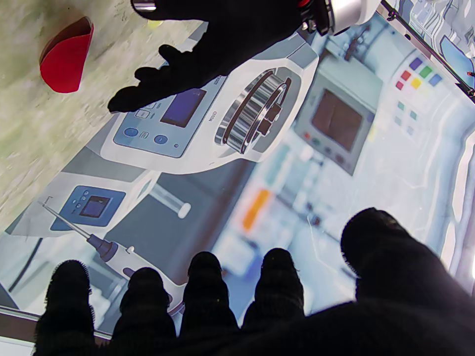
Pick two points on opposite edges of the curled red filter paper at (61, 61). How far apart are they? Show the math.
Physical size ≈ 6.9 cm
Endpoints: (54, 91), (72, 23)
Size in pixels = √((72 - 54)² + (91 - 23)²) = 70 px
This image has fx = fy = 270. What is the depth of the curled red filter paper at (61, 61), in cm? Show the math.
Depth = focal length · physical size / size in pixels = 270 · 6.9 / 70 = 26.6 cm
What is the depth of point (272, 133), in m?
0.750
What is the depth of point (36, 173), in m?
0.415
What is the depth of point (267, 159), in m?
0.719
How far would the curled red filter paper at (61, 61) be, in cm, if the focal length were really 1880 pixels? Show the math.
Depth = focal length · physical size / size in pixels = 1880 · 6.9 / 70 = 185.3 cm
